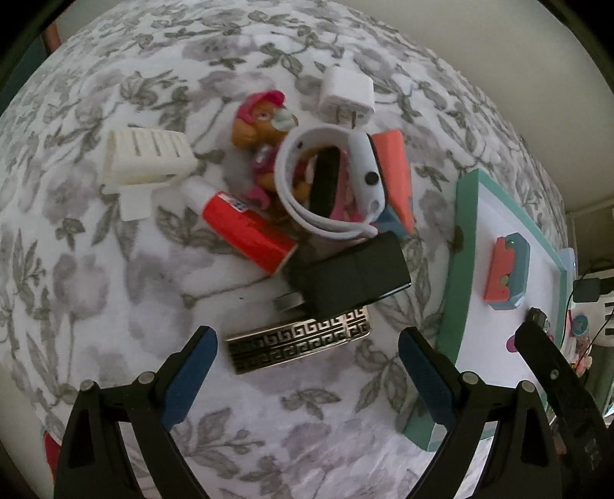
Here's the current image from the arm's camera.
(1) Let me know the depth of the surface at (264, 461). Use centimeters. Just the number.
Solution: 12.6
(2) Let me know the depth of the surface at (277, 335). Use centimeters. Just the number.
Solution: 13.6
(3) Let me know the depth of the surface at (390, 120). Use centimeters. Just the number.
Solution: 18.9
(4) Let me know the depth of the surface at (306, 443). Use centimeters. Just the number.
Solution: 13.5
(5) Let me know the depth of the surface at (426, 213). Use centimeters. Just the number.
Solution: 17.9
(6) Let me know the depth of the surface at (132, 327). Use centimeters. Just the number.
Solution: 12.3
